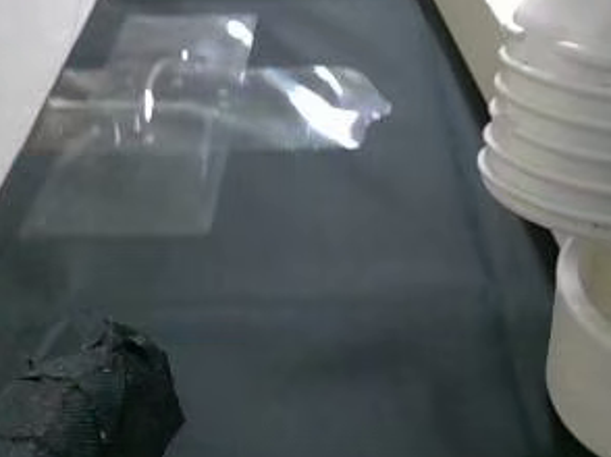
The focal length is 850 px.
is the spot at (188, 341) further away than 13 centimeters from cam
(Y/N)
Y

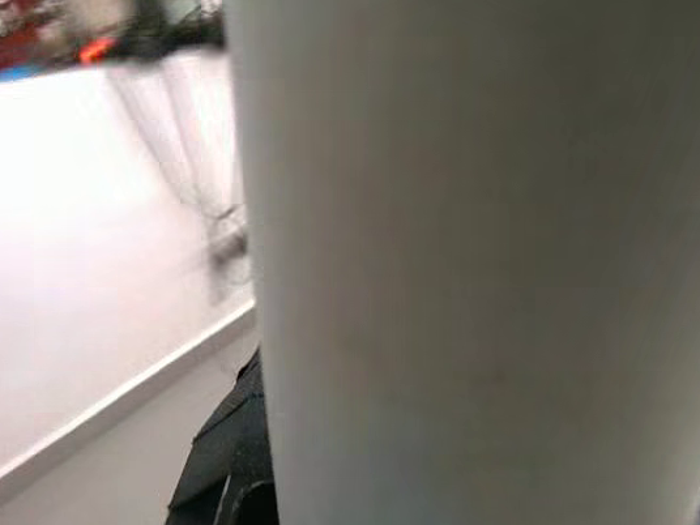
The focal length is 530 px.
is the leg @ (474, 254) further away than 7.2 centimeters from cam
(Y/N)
N

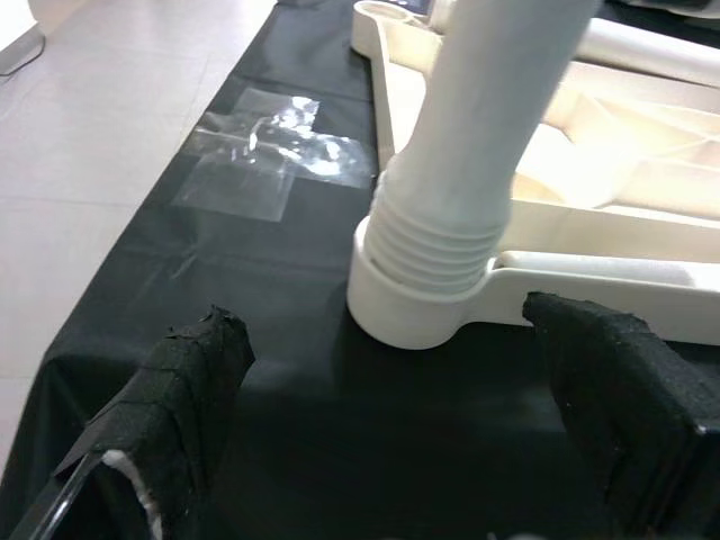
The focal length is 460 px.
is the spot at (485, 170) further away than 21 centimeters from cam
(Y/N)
N

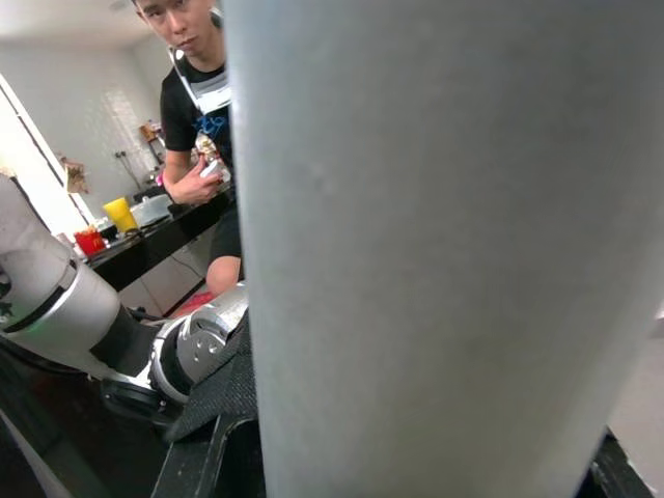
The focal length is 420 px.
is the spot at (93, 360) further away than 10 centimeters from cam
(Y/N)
Y

